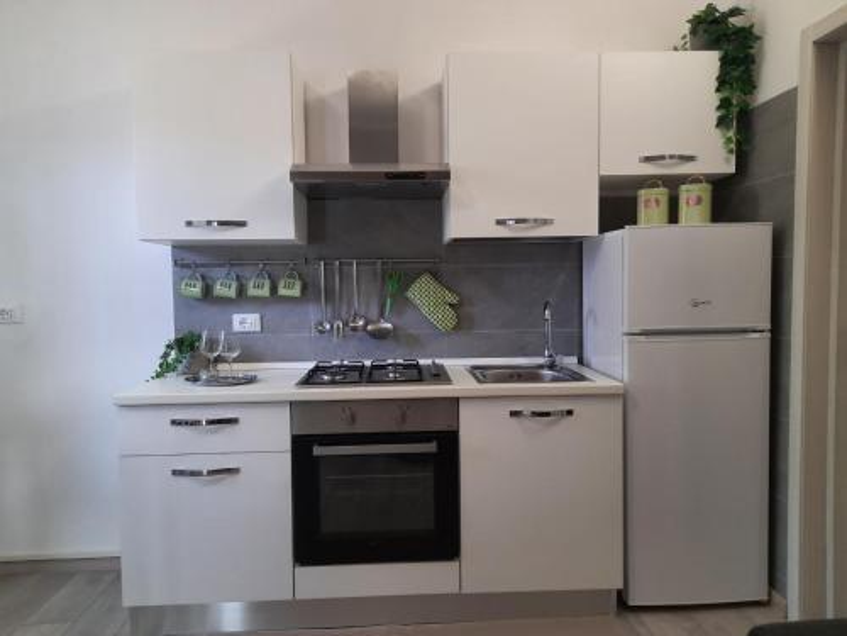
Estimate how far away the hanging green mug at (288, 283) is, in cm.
239.5
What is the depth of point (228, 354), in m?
2.35
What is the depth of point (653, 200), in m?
2.09
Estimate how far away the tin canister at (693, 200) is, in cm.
208.8
